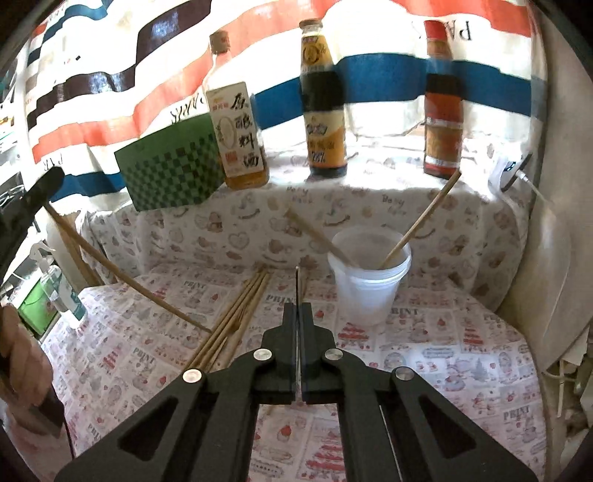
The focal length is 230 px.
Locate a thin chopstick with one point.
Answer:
[297,286]

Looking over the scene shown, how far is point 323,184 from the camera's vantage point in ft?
0.990

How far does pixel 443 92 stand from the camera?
209 mm

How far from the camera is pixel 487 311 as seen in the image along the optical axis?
256 mm

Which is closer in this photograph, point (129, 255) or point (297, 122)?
point (297, 122)

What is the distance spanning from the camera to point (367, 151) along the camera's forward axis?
354mm

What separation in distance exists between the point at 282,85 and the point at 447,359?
43.1cm

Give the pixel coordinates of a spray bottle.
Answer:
[59, 293]

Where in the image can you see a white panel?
[556,260]

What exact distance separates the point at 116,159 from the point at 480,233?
2.002 ft

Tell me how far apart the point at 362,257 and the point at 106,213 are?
0.585 metres

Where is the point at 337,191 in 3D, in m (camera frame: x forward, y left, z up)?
(0.293, -0.054, 0.078)

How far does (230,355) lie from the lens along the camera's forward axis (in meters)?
0.262

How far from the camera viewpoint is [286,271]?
389 mm

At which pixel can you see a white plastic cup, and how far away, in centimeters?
(369,282), 22.2 centimeters

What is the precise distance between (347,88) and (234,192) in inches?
8.65

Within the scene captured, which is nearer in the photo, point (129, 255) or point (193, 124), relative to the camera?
point (193, 124)

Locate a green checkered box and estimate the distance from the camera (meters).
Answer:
(171, 167), 0.285 meters

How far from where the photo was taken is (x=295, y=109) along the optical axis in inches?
11.60

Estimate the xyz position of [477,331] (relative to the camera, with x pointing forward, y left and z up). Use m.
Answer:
(0.231, -0.257, -0.115)

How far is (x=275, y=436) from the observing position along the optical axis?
0.174 metres
